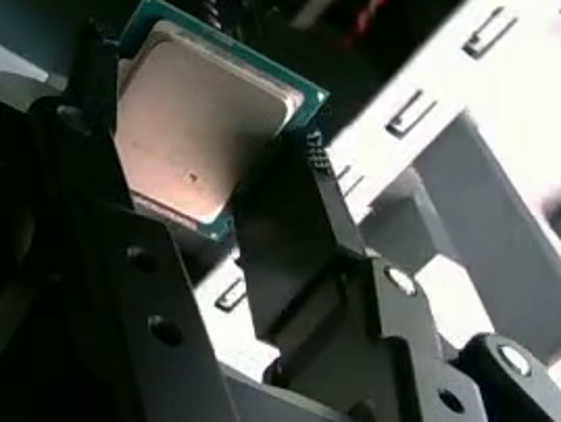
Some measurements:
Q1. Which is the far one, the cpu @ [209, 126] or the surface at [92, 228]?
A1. cpu @ [209, 126]

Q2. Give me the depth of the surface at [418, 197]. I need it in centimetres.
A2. 40.0

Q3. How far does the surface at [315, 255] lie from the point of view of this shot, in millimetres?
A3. 132

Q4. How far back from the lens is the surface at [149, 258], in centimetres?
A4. 8.9

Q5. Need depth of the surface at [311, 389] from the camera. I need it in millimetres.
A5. 120

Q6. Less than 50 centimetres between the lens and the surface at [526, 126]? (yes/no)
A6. yes

